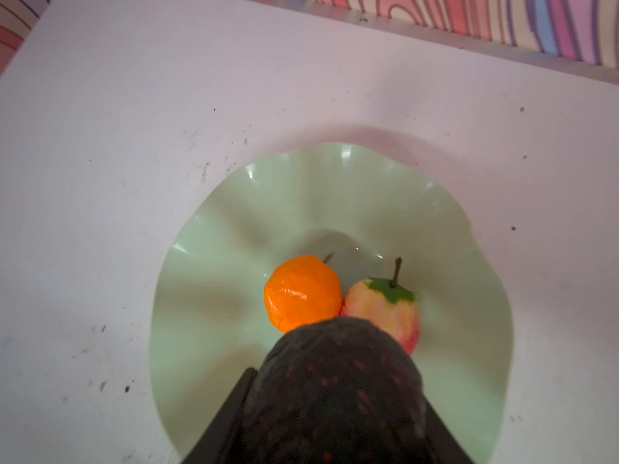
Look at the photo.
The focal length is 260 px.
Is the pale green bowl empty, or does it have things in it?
It has things in it
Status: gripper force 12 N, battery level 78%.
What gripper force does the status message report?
The reported gripper force is 12 N.
From where the camera stands, is the surface at x=289, y=39 or the avocado at x=336, y=381 closer?
The avocado at x=336, y=381, I think.
How far is the surface at x=566, y=226 from where the picture was taken?
Estimated at 8.3in.
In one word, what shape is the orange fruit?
Round
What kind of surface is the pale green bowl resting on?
The bowl is resting on a flat, whitish surface with small dark marks.
